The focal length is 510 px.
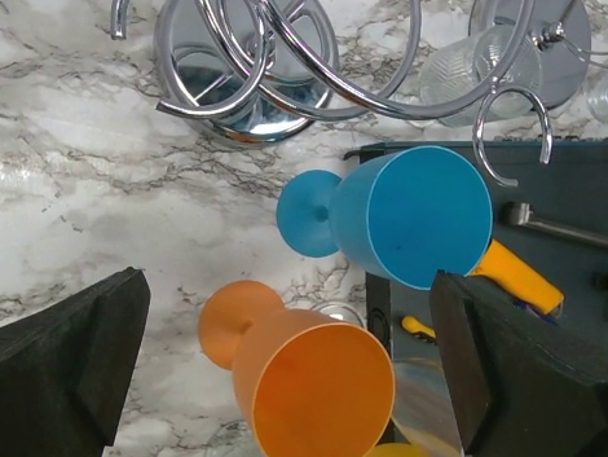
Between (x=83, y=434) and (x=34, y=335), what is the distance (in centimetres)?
2.9

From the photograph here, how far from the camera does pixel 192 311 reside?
1.330 feet

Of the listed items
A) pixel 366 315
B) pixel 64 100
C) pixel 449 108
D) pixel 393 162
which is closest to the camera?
pixel 449 108

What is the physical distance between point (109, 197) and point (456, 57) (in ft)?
0.917

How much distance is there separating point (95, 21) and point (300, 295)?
0.875ft

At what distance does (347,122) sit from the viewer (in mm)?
446

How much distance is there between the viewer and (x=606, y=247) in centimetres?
48.7

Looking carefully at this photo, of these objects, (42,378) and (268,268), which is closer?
(42,378)

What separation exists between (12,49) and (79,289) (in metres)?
0.174

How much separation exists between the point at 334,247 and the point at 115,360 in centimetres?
32.7

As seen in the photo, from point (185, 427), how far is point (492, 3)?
471mm

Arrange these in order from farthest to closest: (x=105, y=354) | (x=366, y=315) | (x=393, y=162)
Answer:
(x=366, y=315), (x=393, y=162), (x=105, y=354)

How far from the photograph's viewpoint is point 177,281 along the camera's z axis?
1.311 feet

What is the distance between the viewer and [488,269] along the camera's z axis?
0.431 m

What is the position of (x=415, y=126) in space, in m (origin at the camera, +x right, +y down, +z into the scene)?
(0.104, -0.095, 0.469)

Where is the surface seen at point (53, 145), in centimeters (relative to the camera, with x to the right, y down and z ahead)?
(-17.9, -5.9, 36.2)

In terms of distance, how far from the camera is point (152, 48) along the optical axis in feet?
1.253

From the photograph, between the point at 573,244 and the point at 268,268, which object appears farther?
the point at 573,244

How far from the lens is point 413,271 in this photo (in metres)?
0.314

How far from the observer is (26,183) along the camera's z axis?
357 mm

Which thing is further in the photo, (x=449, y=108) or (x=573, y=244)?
(x=573, y=244)

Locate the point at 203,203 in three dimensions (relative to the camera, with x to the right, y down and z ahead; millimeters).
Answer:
(-79, -20, 404)

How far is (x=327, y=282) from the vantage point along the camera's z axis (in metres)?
0.448
